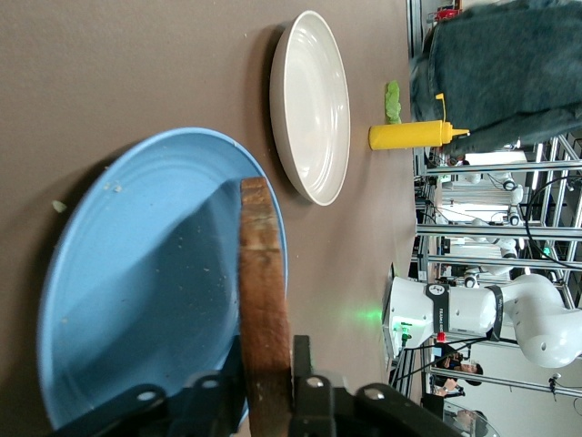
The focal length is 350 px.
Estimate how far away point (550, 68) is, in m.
1.226
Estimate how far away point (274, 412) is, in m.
0.127
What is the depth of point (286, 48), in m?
0.302
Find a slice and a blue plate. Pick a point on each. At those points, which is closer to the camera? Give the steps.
Slice: at (263, 309), depth ≈ 13.3 cm
Blue plate: at (136, 274), depth ≈ 18.9 cm
Compare the depths: 13.3 < 18.9
Closer: slice
